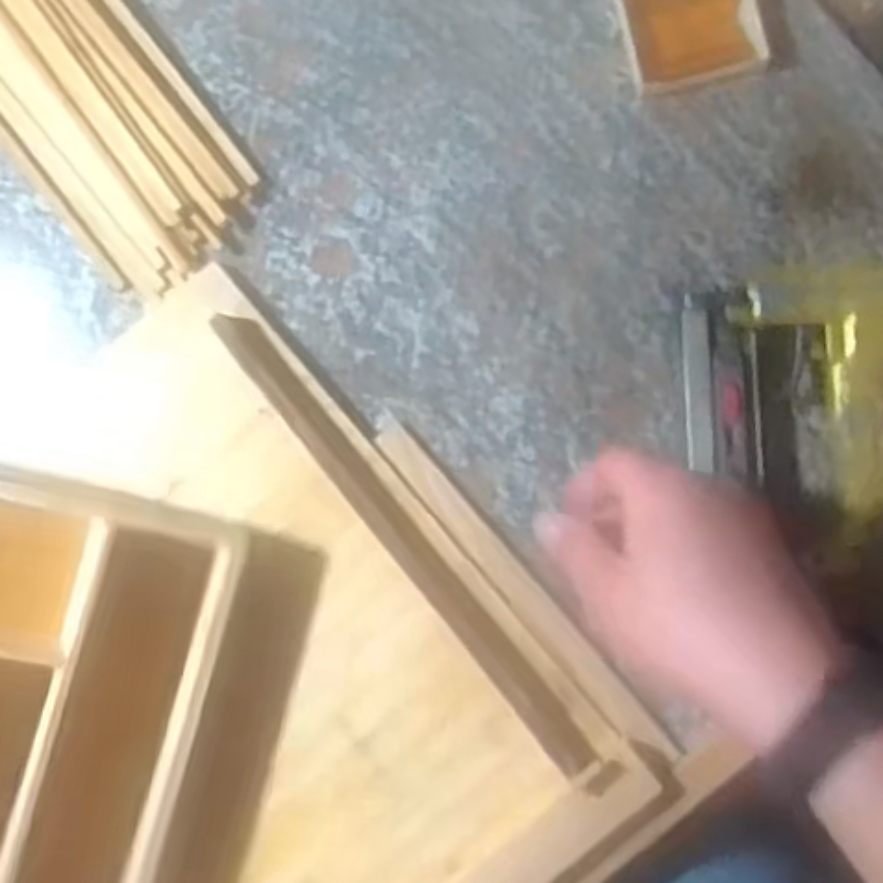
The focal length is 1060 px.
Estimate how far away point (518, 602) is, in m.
0.582
